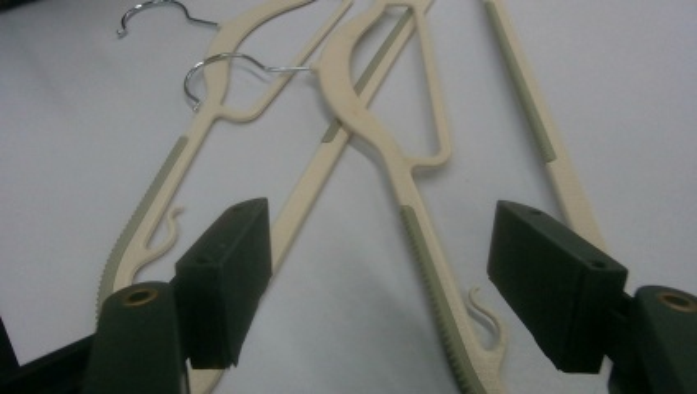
the spot at 25,104 depth (from camera): 22 cm
the spot at 133,128 behind the spot at 250,294 (depth): 12 cm
distance camera to the spot at 416,291: 15 cm
the spot at 308,297 z-depth: 15 cm
camera range to the spot at 78,148: 20 cm
3D distance between the spot at 250,294 and the spot at 416,291: 9 cm
the spot at 107,284 depth (from camera): 15 cm
